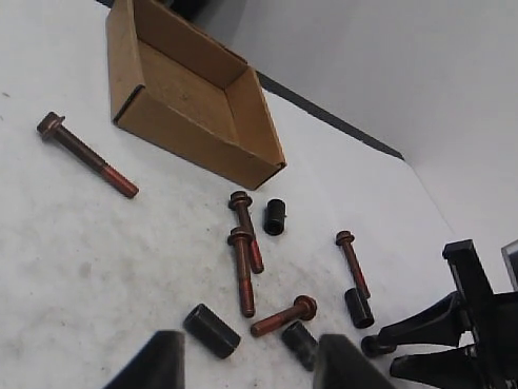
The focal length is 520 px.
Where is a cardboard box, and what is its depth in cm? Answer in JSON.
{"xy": [191, 97], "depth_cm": 50.3}
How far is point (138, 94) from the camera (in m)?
0.38
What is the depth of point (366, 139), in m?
0.84
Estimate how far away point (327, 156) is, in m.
0.67
